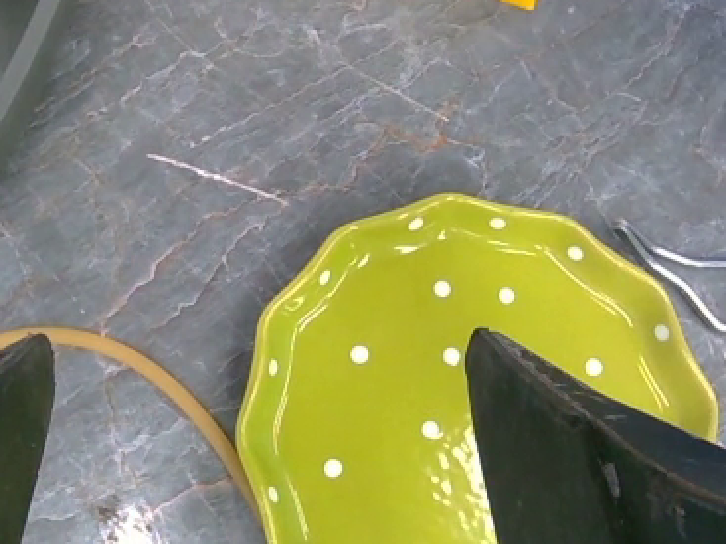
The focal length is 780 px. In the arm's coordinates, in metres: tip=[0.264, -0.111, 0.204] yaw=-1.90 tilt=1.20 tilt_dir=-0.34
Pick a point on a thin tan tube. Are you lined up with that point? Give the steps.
Thin tan tube: at (105, 345)
Spot straight below the gripper: (262, 438)
Gap right in the picture ≈ -0.068 m
Gap up in the picture ≈ 0.041 m
Picture right, in the arm's axes = (cos(yaw), sin(yaw)) = (cos(-1.90), sin(-1.90)) = (-0.323, -0.946)
Picture up, in the arm's axes = (-sin(yaw), cos(yaw)) = (0.946, -0.323)
Move = gap right × picture right + gap up × picture up = -0.068 × (-0.323, -0.946) + 0.041 × (0.946, -0.323) = (0.061, 0.051) m
Goal = tip + move = (0.264, -0.111) + (0.061, 0.051) = (0.325, -0.060) m
Distance to move = √(0.061² + 0.051²) = 0.080 m
Lined up (within 0.02 m)? 0.080 ≥ 0.02, so no
